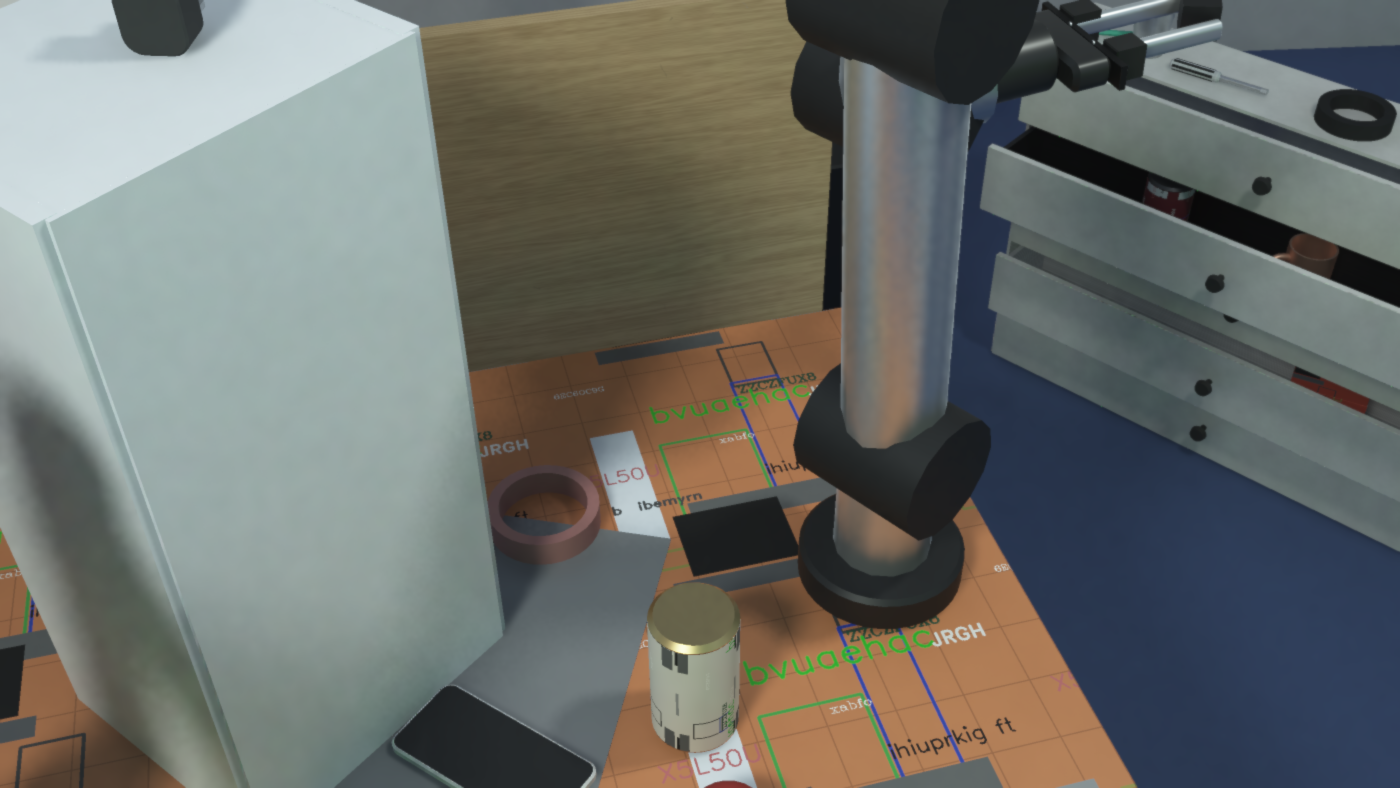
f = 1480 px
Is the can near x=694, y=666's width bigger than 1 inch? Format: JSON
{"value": true}
